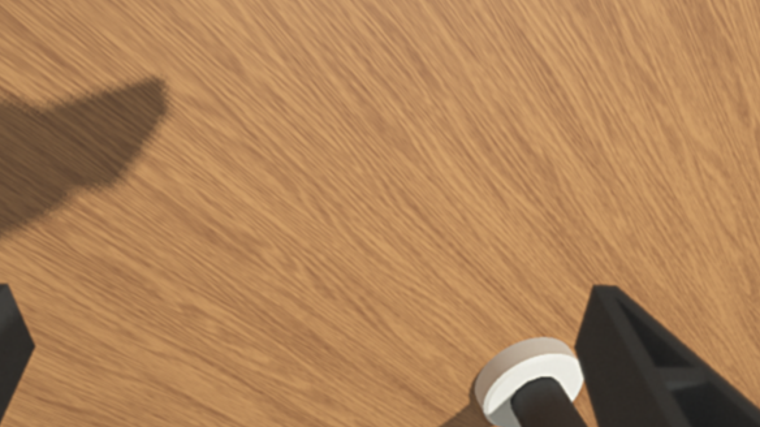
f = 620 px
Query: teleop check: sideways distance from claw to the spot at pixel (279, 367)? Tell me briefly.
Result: Roughly 49 millimeters to the left for the spot at pixel (279, 367).
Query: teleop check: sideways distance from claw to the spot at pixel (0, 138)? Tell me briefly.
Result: Roughly 172 millimeters to the left for the spot at pixel (0, 138).
